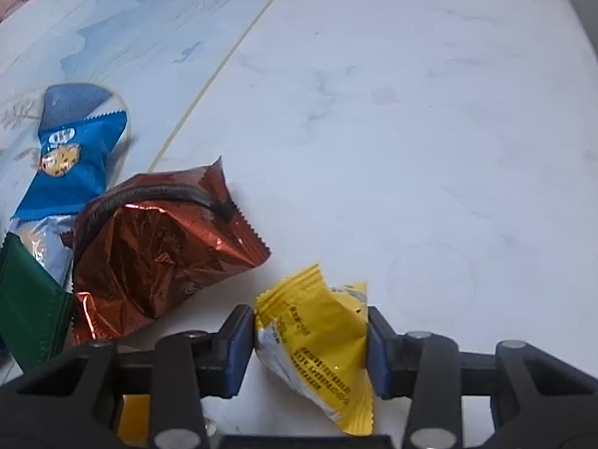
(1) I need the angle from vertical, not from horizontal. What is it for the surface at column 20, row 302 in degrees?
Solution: 60 degrees
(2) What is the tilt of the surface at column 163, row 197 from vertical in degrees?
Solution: 64 degrees
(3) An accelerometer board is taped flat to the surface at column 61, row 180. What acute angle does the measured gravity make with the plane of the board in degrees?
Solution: 47 degrees
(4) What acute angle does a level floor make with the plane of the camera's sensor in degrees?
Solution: 37 degrees
